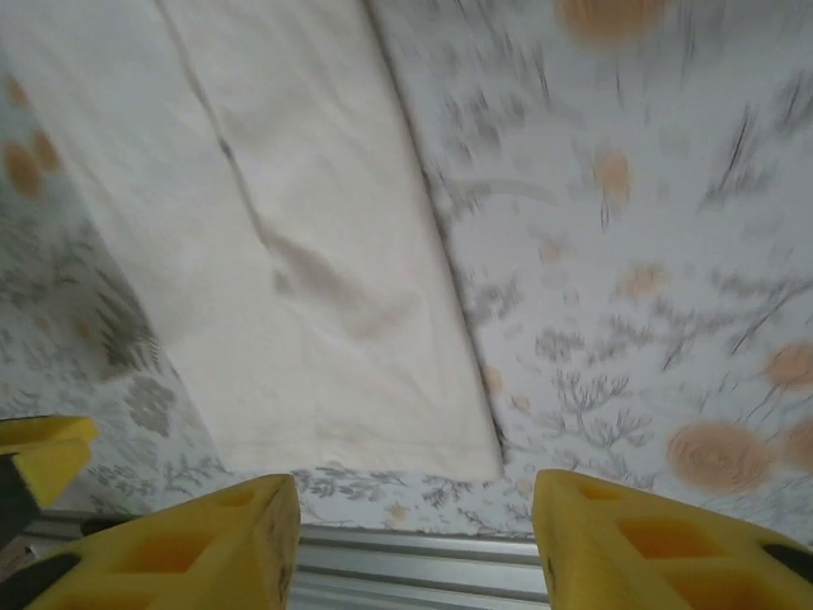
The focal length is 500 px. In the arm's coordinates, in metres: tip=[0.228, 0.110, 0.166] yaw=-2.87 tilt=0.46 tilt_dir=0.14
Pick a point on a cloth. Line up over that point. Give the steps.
Cloth: at (230, 136)
Where the gripper would land: (561, 268)
Error right in the picture ~ -0.181 m
Error up in the picture ~ 0.056 m
Picture right, in the arm's axes = (cos(yaw), sin(yaw)) = (cos(-2.87), sin(-2.87)) = (-0.963, -0.268)
Picture up, in the arm's axes = (-sin(yaw), cos(yaw)) = (0.268, -0.963)
Move = error right * picture right + error up * picture up = -0.181 * (-0.963, -0.268) + 0.056 * (0.268, -0.963) = (0.189, -0.005) m
Target = tip + move = (0.228, 0.110) + (0.189, -0.005) = (0.417, 0.105) m
Distance to move = sqrt(0.189**2 + (-0.005)**2) = 0.189 m
Lined up before moving (within 0.02 m)? 0.189 >= 0.02, so no
